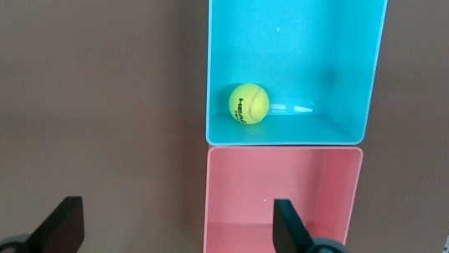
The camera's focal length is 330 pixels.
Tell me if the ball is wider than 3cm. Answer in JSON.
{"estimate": true}
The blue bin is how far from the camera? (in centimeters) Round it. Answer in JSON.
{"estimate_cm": 47}
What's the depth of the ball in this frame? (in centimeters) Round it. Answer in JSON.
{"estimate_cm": 53}
